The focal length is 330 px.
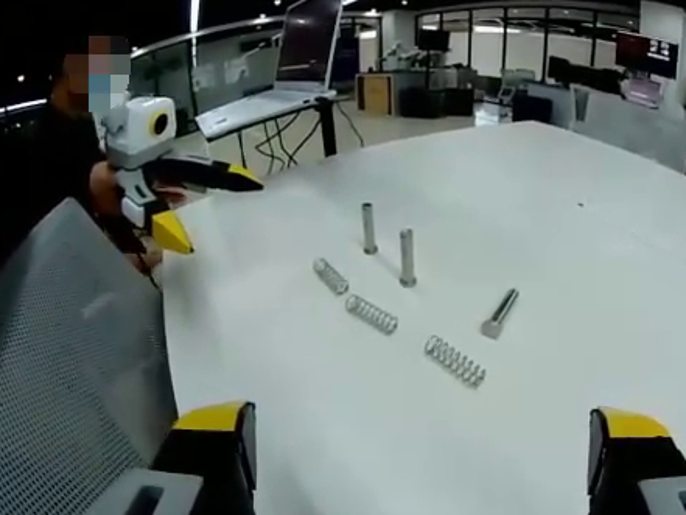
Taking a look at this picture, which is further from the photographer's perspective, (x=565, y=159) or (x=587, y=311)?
(x=565, y=159)

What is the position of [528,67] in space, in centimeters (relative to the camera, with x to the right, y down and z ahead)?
(301.3, -340.9, 439.0)

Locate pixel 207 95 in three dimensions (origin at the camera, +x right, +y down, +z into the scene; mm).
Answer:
(-2691, -2974, 5320)

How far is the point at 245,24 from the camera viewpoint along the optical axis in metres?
4.946

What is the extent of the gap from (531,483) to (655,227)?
0.468 metres

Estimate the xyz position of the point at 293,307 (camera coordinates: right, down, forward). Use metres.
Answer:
(-0.050, 0.048, 0.320)

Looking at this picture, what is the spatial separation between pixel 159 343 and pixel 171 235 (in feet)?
0.451

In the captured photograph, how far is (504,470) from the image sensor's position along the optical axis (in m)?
0.155

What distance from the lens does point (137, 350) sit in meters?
0.288

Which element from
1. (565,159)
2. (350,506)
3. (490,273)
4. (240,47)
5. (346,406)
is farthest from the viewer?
(240,47)

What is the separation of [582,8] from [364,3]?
157.89 inches

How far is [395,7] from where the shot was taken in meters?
5.109

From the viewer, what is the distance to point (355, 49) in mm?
5443

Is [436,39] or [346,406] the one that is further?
[436,39]

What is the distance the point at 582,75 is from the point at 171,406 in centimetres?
495.8

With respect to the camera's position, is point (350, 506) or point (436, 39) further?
point (436, 39)

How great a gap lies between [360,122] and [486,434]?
5.082 metres

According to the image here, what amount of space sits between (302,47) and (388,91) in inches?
186.53

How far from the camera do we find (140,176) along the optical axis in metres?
0.288

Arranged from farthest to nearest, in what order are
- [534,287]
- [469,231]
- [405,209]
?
[405,209] → [469,231] → [534,287]

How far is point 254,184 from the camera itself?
1.226 ft

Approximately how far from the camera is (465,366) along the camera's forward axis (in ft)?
0.755

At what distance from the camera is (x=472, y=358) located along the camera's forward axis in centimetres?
23.4
